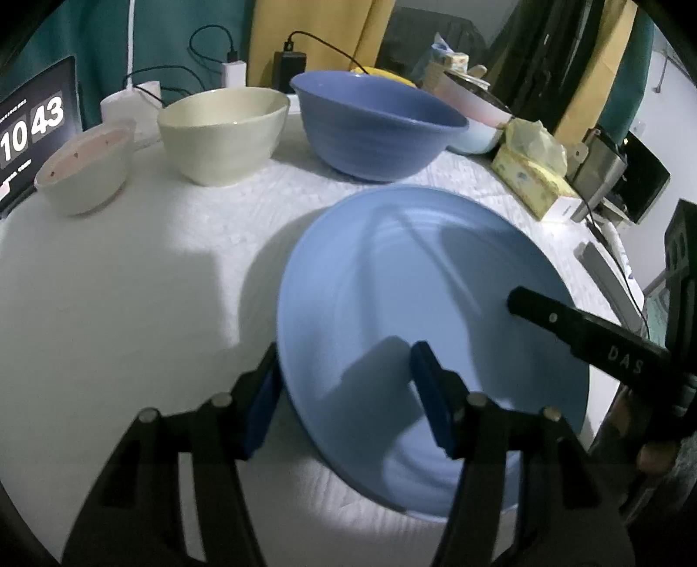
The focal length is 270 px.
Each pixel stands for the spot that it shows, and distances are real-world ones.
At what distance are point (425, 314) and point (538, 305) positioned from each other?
72 millimetres

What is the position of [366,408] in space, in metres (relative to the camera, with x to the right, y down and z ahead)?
(0.008, 0.055, 0.106)

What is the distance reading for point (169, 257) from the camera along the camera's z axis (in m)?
0.15

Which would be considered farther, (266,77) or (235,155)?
(266,77)

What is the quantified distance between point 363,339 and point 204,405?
0.08 metres

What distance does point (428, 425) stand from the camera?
0.354ft

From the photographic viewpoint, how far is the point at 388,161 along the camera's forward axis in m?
0.19

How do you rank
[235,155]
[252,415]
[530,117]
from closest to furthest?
[252,415]
[235,155]
[530,117]

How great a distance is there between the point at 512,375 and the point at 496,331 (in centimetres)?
3.0

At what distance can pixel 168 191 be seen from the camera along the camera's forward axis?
0.19m

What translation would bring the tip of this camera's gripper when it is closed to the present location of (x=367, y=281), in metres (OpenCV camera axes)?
(0.011, -0.035, 0.015)

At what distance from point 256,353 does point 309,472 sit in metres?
0.07

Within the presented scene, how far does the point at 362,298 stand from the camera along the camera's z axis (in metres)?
0.14

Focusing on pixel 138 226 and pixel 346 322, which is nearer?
pixel 346 322

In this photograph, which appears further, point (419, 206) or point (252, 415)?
point (419, 206)

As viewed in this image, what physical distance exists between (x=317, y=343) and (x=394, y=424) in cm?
5.1

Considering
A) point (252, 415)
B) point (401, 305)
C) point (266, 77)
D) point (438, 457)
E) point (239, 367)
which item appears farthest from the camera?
point (266, 77)

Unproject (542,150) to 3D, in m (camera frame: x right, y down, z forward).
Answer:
(0.253, -0.169, 0.246)

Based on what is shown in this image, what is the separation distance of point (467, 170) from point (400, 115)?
0.12 metres

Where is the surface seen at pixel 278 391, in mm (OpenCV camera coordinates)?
(-27, 44, 99)

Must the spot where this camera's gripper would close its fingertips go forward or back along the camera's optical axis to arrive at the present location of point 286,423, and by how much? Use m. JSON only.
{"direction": "back", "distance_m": 0.019}

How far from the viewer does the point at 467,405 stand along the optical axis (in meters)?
0.07

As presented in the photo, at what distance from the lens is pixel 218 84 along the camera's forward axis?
29.8cm

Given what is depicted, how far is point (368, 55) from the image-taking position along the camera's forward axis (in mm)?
334

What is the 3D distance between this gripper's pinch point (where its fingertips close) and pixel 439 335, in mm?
52

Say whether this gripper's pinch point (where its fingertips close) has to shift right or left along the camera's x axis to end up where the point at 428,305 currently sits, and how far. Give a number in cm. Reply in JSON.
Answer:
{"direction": "right", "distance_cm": 4.7}

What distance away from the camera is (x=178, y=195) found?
0.611 feet
